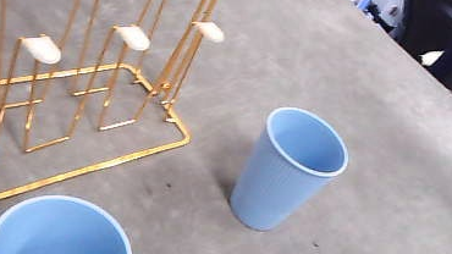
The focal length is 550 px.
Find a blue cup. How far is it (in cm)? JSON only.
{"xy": [284, 178], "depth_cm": 47.9}
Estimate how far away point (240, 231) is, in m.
0.542
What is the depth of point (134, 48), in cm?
43.1
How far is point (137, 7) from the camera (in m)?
0.722
